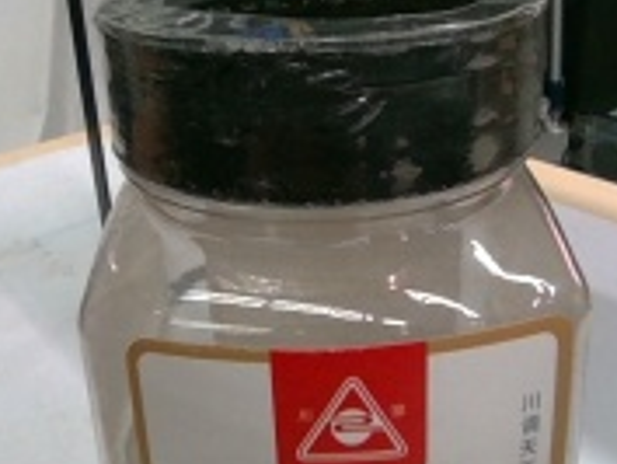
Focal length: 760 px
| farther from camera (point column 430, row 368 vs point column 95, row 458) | point column 95, row 458 |
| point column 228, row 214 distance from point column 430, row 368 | 3.1 centimeters |
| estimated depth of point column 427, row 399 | 9.5 centimeters |
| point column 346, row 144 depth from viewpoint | 8.7 centimeters |
